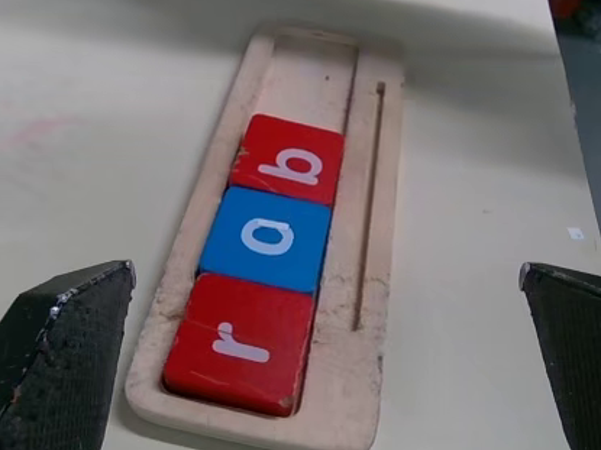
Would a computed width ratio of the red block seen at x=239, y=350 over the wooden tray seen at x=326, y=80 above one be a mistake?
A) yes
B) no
A)
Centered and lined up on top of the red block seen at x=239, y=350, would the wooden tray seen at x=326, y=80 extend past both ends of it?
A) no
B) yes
B)
